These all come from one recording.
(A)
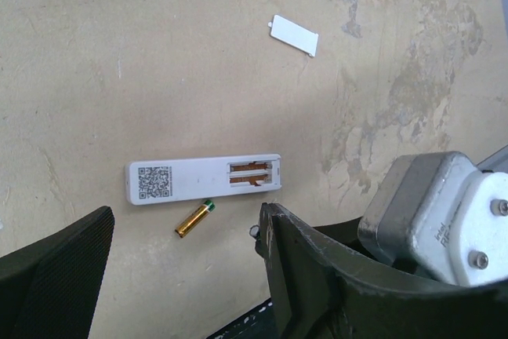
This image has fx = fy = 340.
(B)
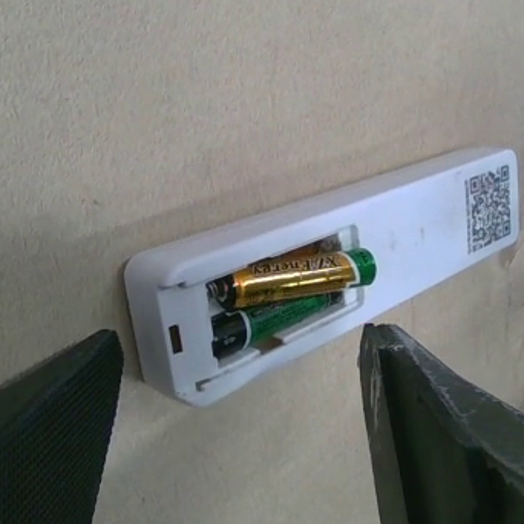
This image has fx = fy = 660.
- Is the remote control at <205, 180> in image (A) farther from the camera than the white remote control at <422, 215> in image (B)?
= Yes.
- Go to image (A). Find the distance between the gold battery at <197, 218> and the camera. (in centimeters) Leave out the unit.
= 30.7
